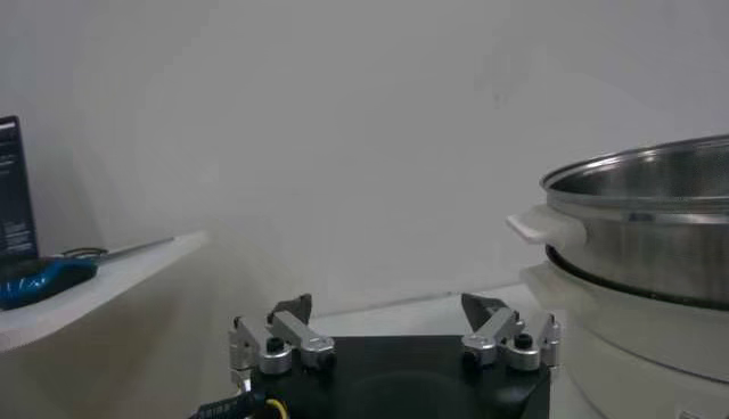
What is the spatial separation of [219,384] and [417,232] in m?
0.504

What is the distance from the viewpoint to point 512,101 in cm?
60.6

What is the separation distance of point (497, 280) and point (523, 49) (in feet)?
1.273

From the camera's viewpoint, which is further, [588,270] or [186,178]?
[186,178]

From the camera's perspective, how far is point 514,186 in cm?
63.2

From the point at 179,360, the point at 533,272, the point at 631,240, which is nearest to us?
the point at 631,240

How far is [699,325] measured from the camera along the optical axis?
0.240m

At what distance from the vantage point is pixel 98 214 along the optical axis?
2.303 ft

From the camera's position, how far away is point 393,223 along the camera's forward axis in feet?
2.171

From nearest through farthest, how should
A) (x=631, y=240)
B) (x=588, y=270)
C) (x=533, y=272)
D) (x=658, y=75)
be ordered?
1. (x=631, y=240)
2. (x=588, y=270)
3. (x=533, y=272)
4. (x=658, y=75)

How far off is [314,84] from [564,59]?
0.403 m

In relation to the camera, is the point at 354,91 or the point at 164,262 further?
the point at 354,91

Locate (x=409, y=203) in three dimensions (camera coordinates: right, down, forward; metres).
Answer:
(0.072, -0.017, 0.652)

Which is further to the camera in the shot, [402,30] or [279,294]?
[279,294]

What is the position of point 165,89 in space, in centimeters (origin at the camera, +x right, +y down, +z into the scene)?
(-35.2, -21.5, 64.6)

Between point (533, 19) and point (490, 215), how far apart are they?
0.317 m

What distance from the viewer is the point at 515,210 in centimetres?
64.0

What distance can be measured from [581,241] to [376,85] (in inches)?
16.75

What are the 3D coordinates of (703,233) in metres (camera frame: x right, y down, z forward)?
(0.204, 0.013, 0.225)

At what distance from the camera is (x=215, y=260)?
70.0cm

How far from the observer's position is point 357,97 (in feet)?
2.048

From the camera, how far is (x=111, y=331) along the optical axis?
0.745 m

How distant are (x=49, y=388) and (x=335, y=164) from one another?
2.541 ft
